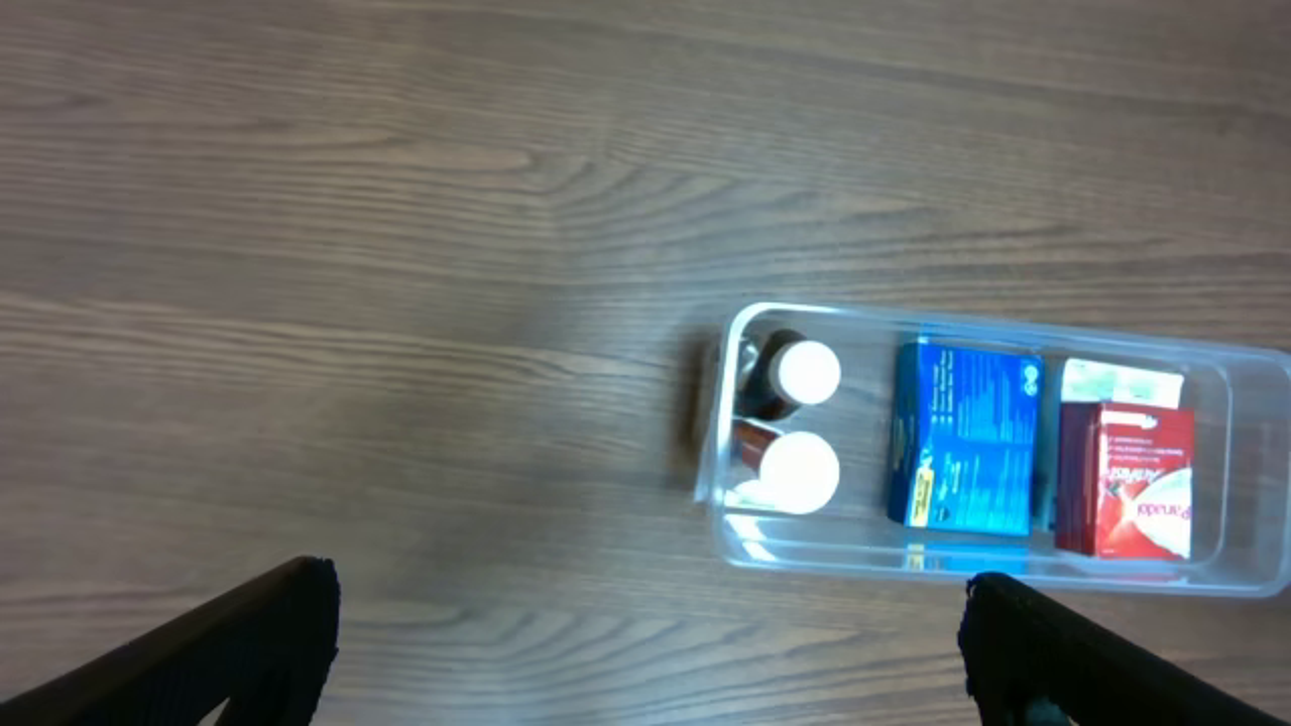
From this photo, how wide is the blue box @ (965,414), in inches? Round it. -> roughly 3 in
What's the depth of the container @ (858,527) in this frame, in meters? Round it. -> roughly 0.42 m
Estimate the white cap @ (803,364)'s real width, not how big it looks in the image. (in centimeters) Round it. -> roughly 3 cm
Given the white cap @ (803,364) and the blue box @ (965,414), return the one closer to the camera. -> the white cap
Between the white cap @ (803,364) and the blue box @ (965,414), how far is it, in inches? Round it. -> roughly 6 in
